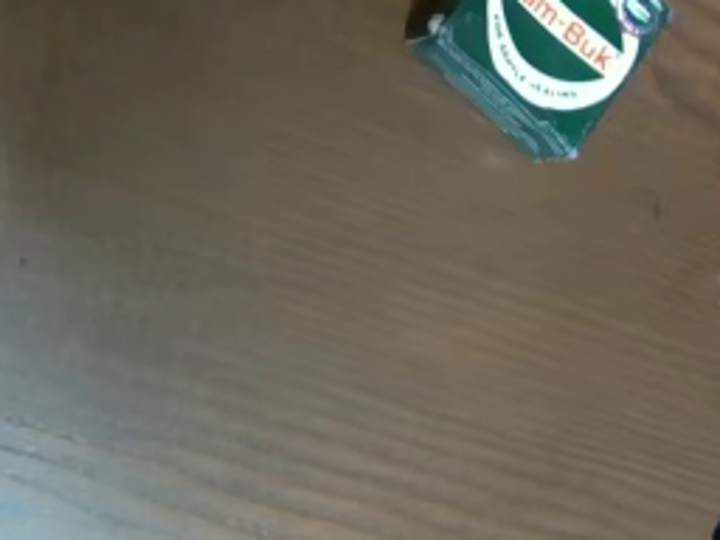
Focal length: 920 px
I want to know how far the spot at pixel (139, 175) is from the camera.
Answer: 269 millimeters.
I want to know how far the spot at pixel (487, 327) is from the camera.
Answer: 315 millimeters.
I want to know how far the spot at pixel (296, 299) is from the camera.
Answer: 290 millimeters.
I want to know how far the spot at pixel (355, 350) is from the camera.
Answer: 299 millimeters.
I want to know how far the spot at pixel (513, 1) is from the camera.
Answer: 283 millimeters.
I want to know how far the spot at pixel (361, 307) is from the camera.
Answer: 298 millimeters.
